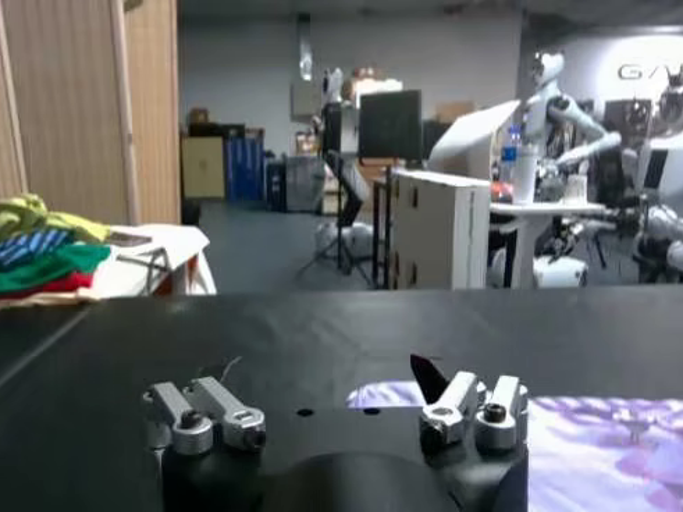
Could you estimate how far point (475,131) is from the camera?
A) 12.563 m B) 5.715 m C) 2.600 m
C

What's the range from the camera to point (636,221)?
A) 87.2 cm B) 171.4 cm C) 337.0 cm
B

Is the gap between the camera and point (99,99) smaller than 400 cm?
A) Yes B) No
A

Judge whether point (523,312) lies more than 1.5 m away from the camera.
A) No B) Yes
A

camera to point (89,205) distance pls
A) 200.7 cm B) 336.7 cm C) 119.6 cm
A

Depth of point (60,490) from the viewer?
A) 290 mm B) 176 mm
A

